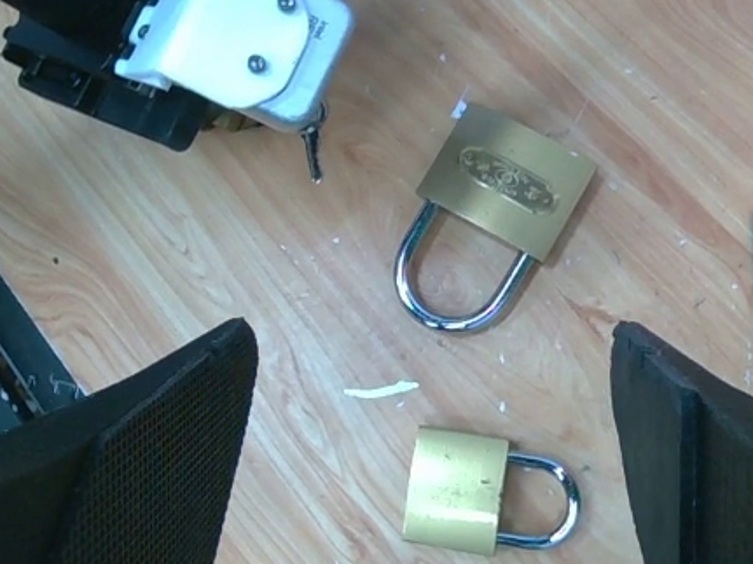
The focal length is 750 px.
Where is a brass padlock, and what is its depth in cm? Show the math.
Location: (456, 474)
Edge pixels: (410, 483), (579, 510)
Size in the image = √((579 − 410)² + (510 − 483)²) = 171 px
Physical size ≈ 7.1 cm
Depth = focal length × physical size ÷ size in the image = 750 × 7.1 ÷ 171 = 31.1 cm
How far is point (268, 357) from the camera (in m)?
0.35
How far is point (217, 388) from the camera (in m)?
0.12
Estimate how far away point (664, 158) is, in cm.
34.3
